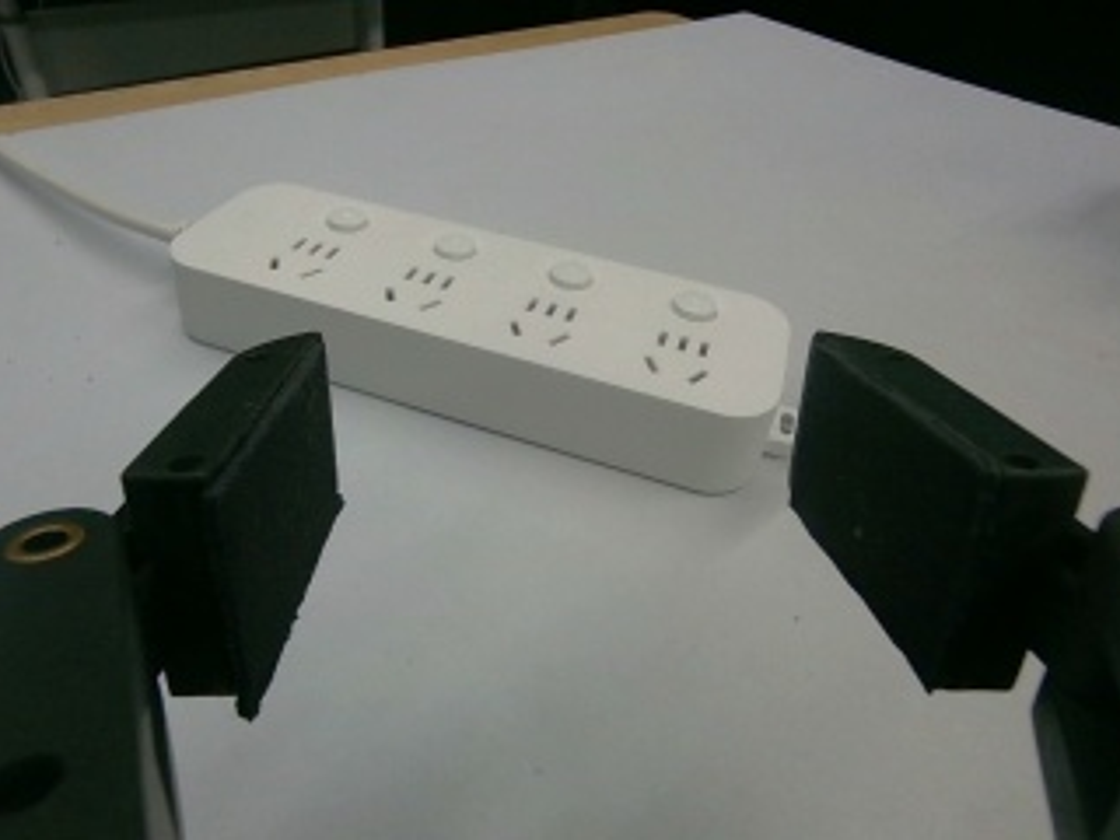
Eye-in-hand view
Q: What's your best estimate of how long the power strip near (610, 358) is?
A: 19.9 cm.
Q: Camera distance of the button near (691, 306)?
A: 24.6 cm.
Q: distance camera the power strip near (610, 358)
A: 22.5 cm.
